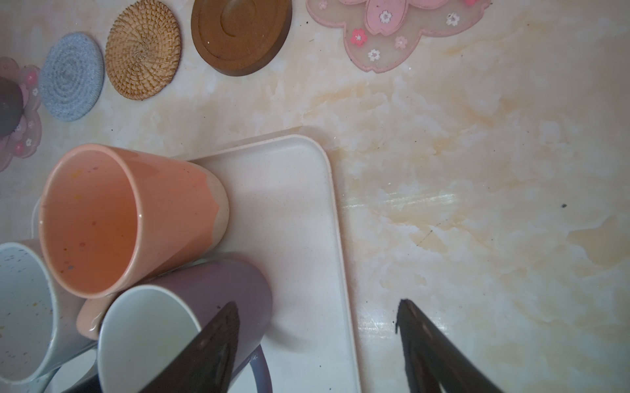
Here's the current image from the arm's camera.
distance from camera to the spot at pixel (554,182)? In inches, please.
~6.3 inches.
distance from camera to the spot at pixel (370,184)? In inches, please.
~7.5 inches.
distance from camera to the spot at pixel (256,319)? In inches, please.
~6.7 inches.
